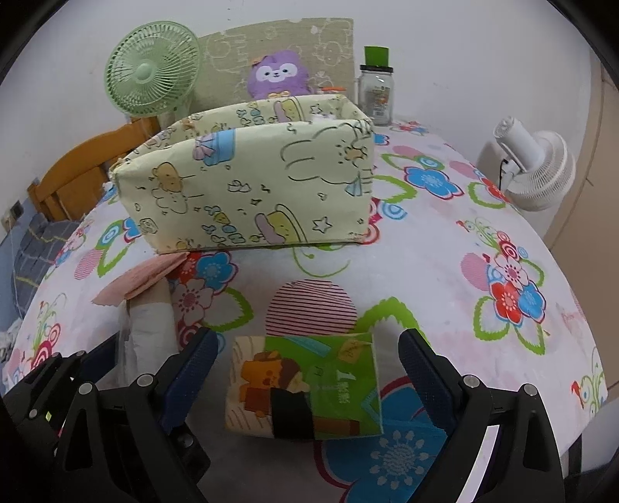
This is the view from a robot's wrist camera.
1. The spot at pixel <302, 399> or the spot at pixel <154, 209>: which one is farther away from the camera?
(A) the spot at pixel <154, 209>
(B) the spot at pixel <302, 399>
A
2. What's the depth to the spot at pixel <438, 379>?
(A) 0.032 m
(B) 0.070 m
B
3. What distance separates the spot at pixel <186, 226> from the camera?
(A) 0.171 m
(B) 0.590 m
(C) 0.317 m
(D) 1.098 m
A
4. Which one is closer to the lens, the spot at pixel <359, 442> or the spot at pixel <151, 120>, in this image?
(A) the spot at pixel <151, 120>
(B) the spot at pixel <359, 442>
B
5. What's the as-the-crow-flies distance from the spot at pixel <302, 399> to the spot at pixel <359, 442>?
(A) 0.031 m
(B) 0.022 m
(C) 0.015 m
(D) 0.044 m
D
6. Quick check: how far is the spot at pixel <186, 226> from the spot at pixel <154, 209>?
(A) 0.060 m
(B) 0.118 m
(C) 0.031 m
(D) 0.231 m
C
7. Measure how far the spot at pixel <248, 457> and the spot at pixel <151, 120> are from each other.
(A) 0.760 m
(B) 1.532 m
A
